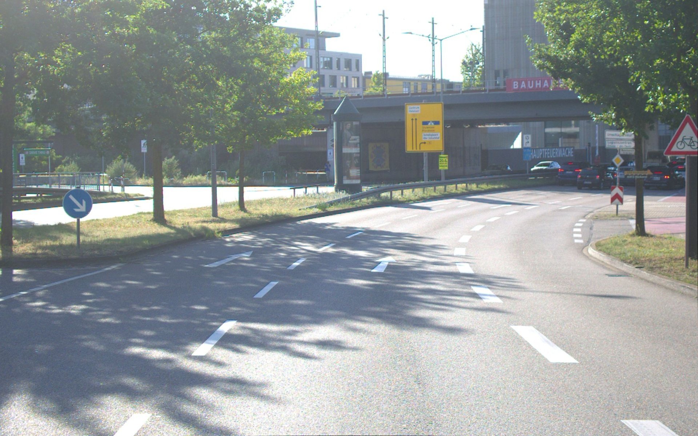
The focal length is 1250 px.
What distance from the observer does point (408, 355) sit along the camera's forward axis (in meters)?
11.8

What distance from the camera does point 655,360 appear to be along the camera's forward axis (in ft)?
37.7

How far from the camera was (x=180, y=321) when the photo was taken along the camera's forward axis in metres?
14.3

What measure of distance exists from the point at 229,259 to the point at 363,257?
3.37 metres

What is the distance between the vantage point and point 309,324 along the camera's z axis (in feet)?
46.8

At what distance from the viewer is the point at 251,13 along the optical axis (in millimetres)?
38130

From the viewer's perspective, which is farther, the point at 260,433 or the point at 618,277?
the point at 618,277

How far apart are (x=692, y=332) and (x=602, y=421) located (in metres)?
5.96

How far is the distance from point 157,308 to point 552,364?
6.19 meters

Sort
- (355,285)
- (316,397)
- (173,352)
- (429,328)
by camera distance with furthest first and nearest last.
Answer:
1. (355,285)
2. (429,328)
3. (173,352)
4. (316,397)

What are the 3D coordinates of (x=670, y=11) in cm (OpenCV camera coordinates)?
(605, -375, 2329)

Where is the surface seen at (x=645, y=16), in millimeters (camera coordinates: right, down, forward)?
(5509, -3610, 22963)

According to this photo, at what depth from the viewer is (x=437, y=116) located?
76.3 m

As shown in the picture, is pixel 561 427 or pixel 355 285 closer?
pixel 561 427

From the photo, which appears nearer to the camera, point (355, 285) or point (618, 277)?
point (355, 285)

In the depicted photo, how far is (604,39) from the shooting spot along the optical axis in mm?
25266

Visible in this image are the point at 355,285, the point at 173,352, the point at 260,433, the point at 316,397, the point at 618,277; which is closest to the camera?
the point at 260,433

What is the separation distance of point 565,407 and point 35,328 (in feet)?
21.5

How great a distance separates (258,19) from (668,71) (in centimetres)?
1692

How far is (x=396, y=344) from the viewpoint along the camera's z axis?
500 inches

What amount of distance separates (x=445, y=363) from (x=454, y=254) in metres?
17.8

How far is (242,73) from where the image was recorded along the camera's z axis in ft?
124

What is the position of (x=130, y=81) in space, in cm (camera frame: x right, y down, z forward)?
(-423, -257, 2440)
